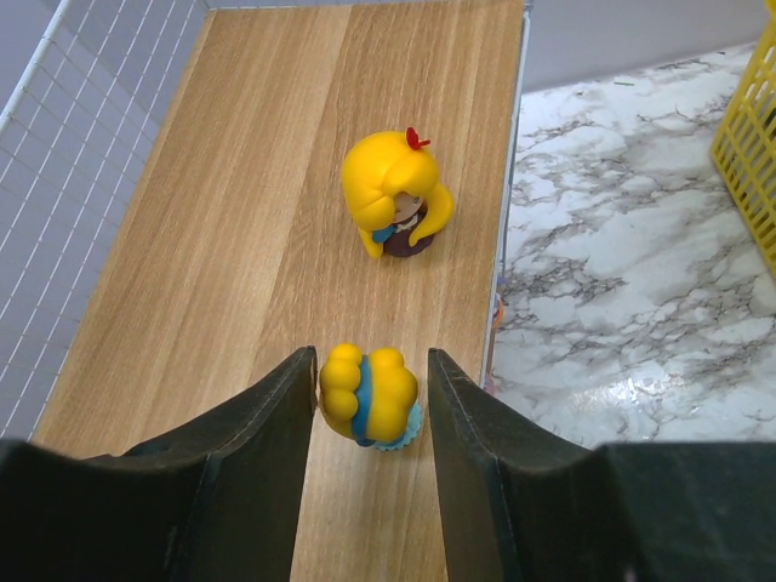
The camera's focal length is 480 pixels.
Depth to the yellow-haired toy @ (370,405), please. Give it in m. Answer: 0.136 m.
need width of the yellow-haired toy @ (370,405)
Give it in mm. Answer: 29 mm or so.
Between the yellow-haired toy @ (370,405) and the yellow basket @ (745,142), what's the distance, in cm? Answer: Straight line: 63.5 cm.
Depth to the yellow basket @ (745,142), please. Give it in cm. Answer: 55.6 cm.
